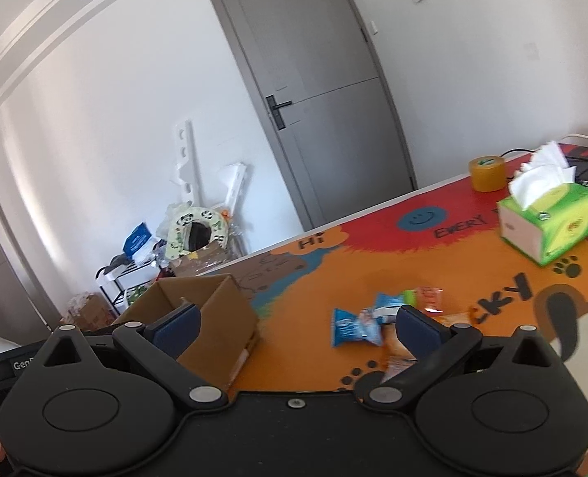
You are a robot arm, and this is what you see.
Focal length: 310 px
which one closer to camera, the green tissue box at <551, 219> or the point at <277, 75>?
the green tissue box at <551, 219>
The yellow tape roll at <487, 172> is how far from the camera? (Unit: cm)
48.4 centimeters
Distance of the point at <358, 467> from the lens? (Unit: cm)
3.8 centimeters
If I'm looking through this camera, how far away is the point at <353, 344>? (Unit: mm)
323 millimeters
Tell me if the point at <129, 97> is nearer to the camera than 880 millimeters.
no
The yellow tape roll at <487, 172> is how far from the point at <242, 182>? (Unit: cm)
165.9 centimeters
